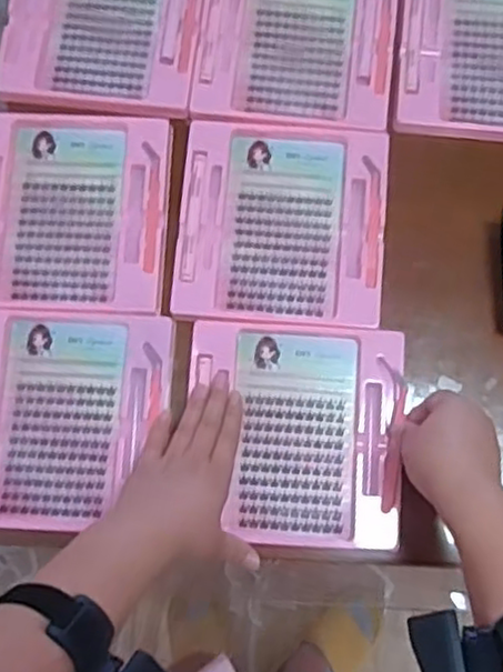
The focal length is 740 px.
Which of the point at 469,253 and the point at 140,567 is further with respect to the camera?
the point at 469,253

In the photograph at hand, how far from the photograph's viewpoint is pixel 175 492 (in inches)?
22.50

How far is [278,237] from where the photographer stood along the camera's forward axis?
2.310 feet

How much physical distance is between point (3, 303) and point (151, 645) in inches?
35.32

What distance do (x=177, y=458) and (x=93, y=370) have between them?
0.427 feet

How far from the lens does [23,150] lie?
2.401 feet

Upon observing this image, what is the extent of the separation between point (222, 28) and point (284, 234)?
0.22m

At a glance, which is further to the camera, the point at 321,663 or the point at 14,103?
the point at 321,663

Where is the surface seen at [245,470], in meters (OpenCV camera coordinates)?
(-0.005, 0.119, 0.649)

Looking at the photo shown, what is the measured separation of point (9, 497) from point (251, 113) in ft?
1.40

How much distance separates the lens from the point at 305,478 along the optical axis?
0.65 m

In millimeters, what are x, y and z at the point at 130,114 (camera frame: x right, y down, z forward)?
(-117, -213, 731)

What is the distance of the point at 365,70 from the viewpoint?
0.73 m

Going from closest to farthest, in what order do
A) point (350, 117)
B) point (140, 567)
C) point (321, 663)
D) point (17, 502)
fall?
1. point (140, 567)
2. point (17, 502)
3. point (350, 117)
4. point (321, 663)

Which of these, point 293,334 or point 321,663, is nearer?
point 293,334

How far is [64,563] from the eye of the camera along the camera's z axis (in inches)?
18.95

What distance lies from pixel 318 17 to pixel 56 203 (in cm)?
32.3

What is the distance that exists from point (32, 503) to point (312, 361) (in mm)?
280

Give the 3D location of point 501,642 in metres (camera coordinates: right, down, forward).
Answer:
(0.142, 0.174, 0.409)

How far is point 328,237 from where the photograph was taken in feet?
2.31

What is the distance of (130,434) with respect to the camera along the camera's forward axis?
0.66 m

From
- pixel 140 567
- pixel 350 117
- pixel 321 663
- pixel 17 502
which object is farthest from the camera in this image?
pixel 321 663

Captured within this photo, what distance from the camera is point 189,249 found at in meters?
0.69
